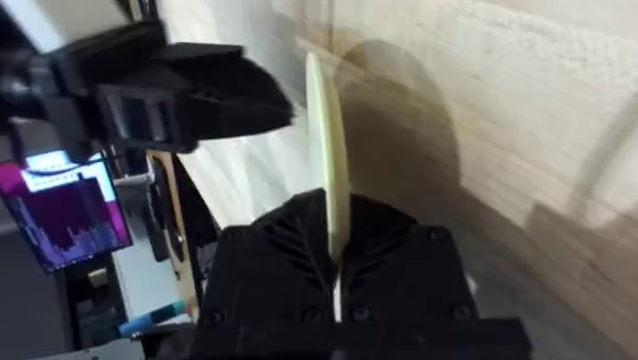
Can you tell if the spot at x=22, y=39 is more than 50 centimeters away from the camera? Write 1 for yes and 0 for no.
0
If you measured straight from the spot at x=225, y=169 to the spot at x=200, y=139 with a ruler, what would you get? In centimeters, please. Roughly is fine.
30 centimeters
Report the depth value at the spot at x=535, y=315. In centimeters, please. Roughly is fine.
16 centimeters
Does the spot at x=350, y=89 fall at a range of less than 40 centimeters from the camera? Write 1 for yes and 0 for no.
1
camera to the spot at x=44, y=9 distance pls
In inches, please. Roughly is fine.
9 inches
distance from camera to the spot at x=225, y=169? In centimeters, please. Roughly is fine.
51 centimeters
